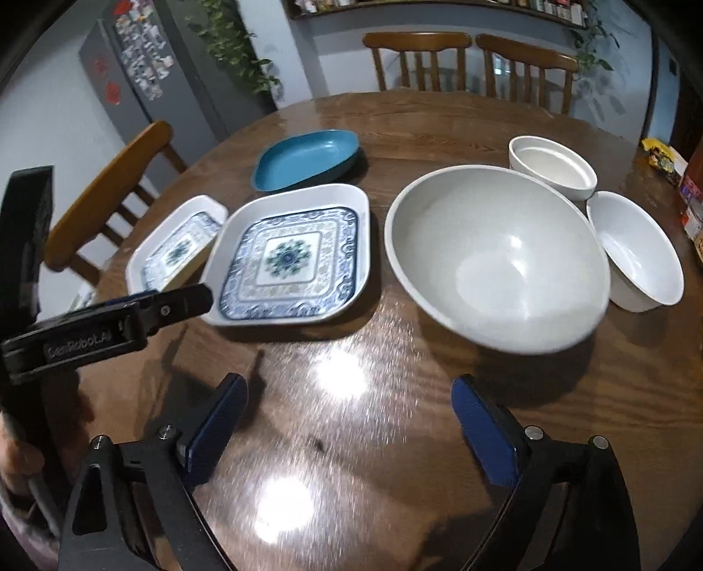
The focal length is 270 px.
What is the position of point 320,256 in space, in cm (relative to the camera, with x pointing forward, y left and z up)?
(21.5, 2.3, 3.5)

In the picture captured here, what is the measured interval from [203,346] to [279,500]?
0.429ft

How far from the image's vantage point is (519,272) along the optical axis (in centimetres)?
16.2

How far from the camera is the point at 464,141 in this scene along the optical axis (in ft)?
0.91

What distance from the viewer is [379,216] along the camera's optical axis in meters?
0.23

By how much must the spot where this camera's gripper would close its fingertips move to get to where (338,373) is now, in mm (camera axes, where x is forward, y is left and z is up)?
(31, 8, -8)

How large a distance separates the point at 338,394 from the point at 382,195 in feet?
0.60

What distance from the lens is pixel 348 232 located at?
22.2 centimetres

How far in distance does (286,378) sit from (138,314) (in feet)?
0.32

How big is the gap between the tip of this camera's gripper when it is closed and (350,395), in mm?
29

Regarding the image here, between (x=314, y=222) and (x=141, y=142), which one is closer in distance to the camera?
(x=314, y=222)

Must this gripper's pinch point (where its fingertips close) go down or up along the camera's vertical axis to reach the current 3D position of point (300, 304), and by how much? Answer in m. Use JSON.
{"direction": "up", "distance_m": 0.034}

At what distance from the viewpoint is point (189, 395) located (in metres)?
0.17

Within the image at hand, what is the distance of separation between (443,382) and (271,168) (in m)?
0.31

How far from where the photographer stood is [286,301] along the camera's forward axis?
198 mm

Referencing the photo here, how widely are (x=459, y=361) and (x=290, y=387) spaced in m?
0.10

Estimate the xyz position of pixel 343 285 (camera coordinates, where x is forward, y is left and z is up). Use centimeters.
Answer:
(19.4, 0.4, 1.0)

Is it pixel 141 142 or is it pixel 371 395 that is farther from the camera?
pixel 141 142

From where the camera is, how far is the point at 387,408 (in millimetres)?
143

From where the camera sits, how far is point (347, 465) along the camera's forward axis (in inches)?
5.08

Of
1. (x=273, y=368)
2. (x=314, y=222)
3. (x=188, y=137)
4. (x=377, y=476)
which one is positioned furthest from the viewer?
(x=188, y=137)

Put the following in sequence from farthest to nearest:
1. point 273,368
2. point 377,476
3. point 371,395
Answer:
point 273,368
point 371,395
point 377,476

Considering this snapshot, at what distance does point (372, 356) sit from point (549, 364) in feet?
0.37

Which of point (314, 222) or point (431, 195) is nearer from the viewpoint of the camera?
point (431, 195)

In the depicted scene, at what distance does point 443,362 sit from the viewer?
0.490 feet

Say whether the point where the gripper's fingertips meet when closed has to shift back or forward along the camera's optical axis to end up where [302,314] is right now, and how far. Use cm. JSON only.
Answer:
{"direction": "forward", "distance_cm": 5.9}

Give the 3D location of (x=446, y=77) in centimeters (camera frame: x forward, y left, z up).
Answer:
(80.1, -40.9, 93.6)
